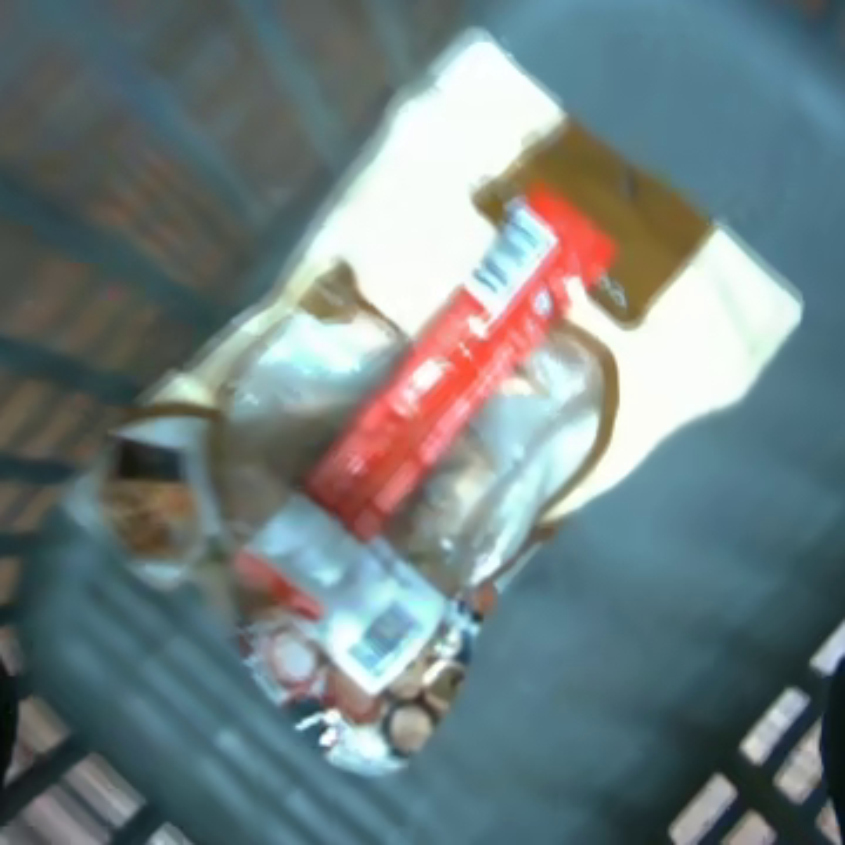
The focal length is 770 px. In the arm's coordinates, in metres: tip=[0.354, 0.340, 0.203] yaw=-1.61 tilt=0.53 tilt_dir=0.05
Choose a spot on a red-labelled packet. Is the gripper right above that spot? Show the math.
Red-labelled packet: pixel (444, 409)
Spot straight below the gripper: (433, 564)
Error right in the image ≈ 0.004 m
Error up in the image ≈ 0.050 m
Image right, in the arm's axes = (cos(yaw), sin(yaw)) = (cos(-1.61), sin(-1.61)) = (-0.039, -0.999)
Image up, in the arm's axes = (-sin(yaw), cos(yaw)) = (0.999, -0.039)
Move = error right · image right + error up · image up = 0.004 · (-0.039, -0.999) + 0.050 · (0.999, -0.039) = (0.050, -0.006) m
Goal = tip + move = (0.354, 0.340) + (0.050, -0.006) = (0.404, 0.334) m
Length of the move = √(0.050² + (-0.006)²) = 0.050 m
Lined up (within 0.02 m)? 0.050 ≥ 0.02, so no
